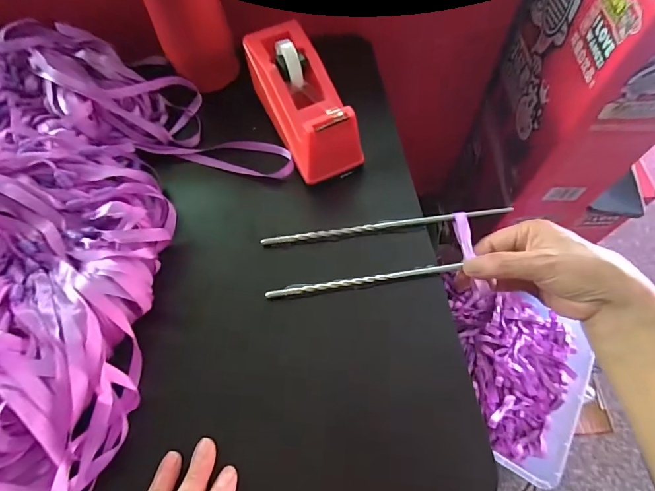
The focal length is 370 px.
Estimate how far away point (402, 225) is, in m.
0.33
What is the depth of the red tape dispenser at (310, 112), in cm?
34.7
